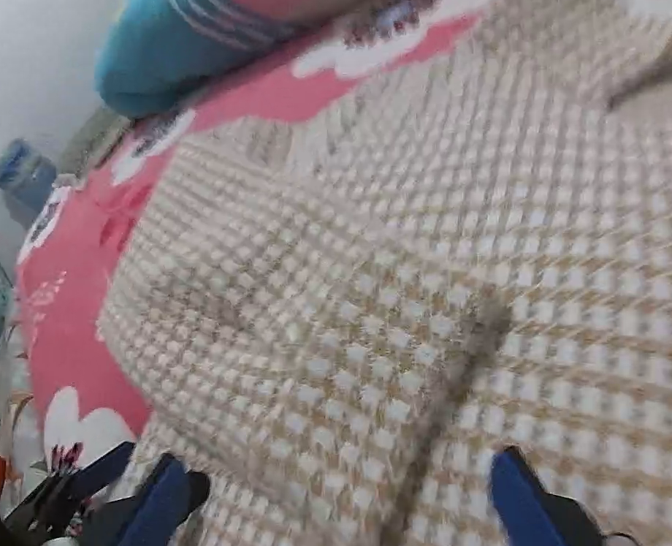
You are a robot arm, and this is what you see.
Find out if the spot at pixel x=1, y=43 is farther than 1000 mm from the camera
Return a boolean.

true

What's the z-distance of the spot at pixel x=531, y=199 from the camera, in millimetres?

166

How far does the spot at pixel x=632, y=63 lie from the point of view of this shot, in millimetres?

178

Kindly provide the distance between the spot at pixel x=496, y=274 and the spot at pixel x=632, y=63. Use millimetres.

148

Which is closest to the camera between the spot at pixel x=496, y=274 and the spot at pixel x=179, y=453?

spot at pixel x=496, y=274

